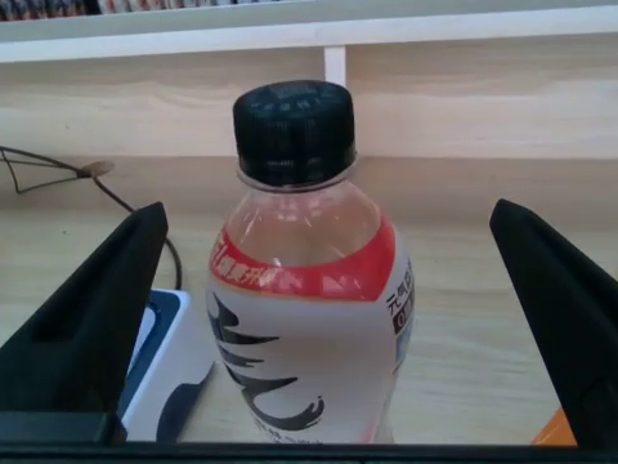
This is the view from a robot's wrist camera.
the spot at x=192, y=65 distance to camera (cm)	44.6
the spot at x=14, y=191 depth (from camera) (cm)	49.2
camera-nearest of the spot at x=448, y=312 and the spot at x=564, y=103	spot at x=448, y=312
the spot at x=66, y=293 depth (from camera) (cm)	8.3
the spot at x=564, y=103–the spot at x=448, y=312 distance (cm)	24.8
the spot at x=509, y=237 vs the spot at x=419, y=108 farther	spot at x=419, y=108
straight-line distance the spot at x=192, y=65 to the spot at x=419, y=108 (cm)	24.3
